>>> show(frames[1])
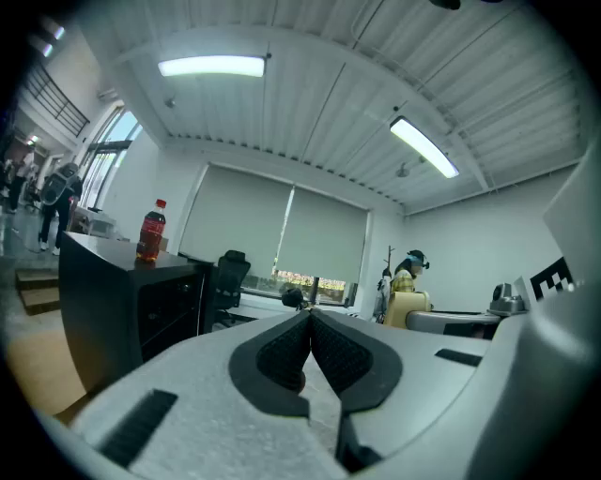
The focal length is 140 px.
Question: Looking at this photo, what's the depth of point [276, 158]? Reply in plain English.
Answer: The image puts point [276, 158] at a depth of 228 centimeters.

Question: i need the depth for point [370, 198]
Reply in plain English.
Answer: From where the picture was taken, point [370, 198] is about 272 centimeters away.

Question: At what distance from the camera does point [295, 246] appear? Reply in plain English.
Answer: From the lens, point [295, 246] is about 249 centimeters away.

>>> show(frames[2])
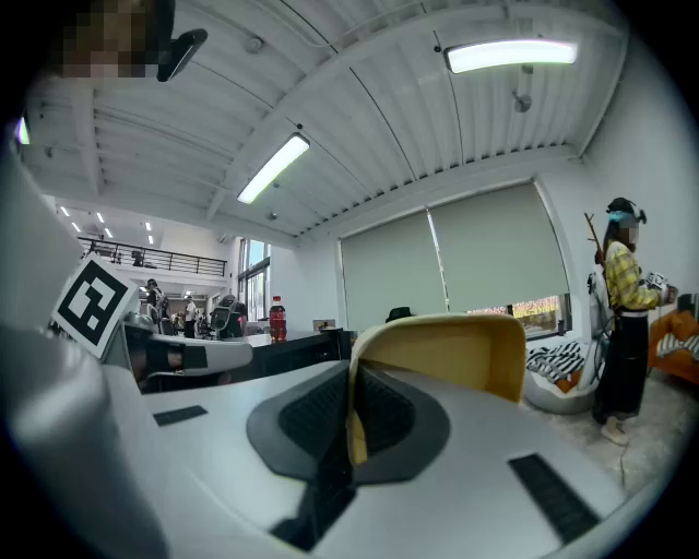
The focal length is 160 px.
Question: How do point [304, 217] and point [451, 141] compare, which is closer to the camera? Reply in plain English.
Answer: When point [304, 217] and point [451, 141] are compared by distance to the camera, the closer is point [451, 141].

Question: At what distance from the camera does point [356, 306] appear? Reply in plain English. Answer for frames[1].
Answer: Point [356, 306] lies at roughly 255 centimeters from the camera.

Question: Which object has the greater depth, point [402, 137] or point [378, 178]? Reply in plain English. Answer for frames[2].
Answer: Comparing point [378, 178] and point [402, 137], the more distant object is point [378, 178].

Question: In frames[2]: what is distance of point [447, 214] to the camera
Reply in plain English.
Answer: The distance from the camera to point [447, 214] comes out to 214 centimeters.

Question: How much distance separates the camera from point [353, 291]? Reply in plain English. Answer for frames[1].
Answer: The depth of point [353, 291] is 273 centimeters.

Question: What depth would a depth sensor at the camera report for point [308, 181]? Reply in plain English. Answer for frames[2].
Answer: The image puts point [308, 181] at a depth of 201 centimeters.

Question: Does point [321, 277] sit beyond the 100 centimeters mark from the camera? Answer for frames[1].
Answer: Yep

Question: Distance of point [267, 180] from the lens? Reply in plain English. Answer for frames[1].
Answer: Point [267, 180] has a depth from the camera of 247 centimeters.

